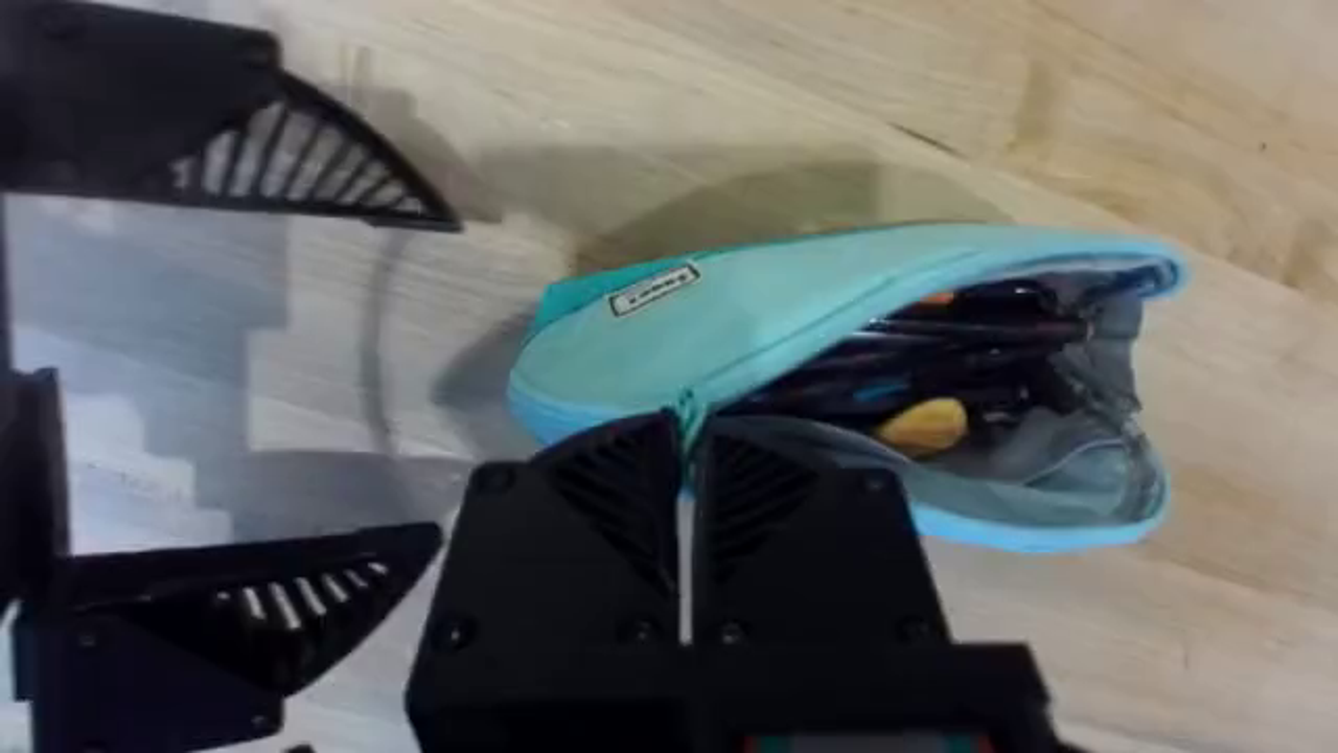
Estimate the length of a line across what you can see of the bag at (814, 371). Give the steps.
True span ≈ 22.5 cm
Edge pixels: (522, 347), (1135, 398)
Apparent span = √((1135 - 522)² + (398 - 347)²) = 615 px
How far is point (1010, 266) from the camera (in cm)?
21.6
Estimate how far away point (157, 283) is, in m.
0.283
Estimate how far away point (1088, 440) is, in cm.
28.8
